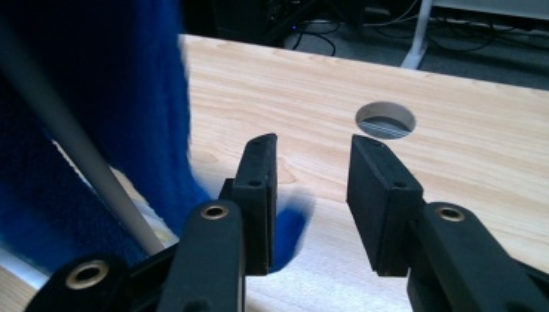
Verify: the spot near (70, 100) has smaller depth from the camera than pixel (465, 27).
Answer:
Yes
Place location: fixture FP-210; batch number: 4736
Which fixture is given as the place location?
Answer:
The place location is fixture FP-210.
From where this photo was taken, how far away is pixel (217, 98) (centimetres)? Number only.
Answer:
32.1
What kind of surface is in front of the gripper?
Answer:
It is a light wood-grain tabletop with a round hole in it.
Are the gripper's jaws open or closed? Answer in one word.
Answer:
Open
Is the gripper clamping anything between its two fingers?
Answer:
No, the gripper's fingers are open with nothing clamped between them.
